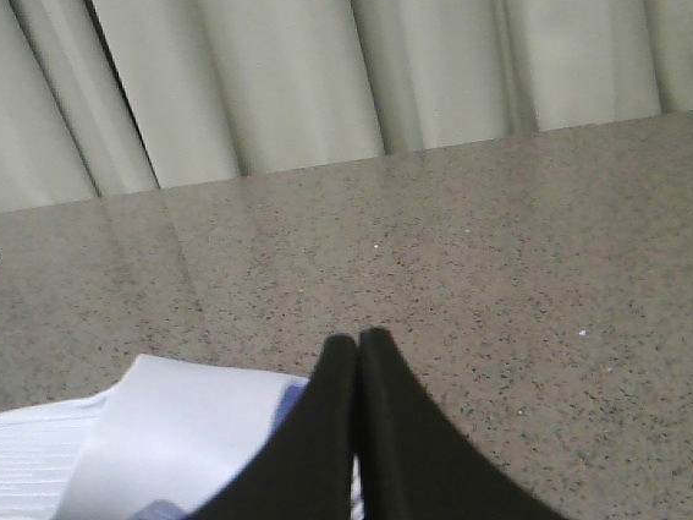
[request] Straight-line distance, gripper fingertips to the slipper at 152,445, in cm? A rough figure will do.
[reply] 17
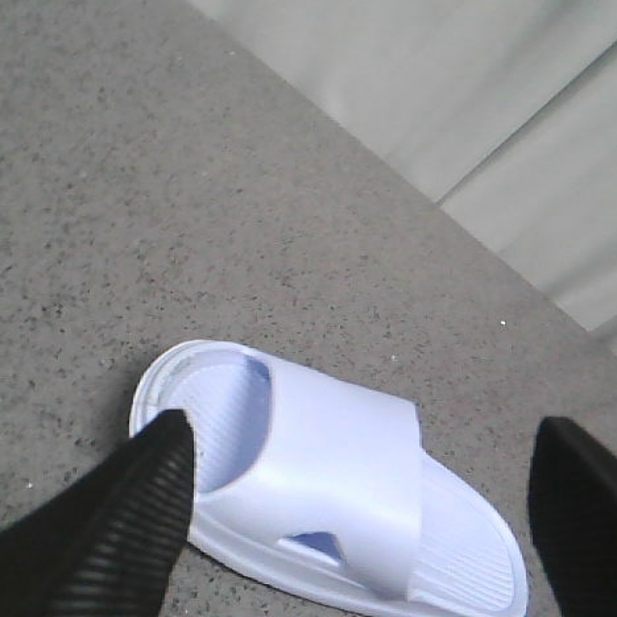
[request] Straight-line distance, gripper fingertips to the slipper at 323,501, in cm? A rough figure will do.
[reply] 16
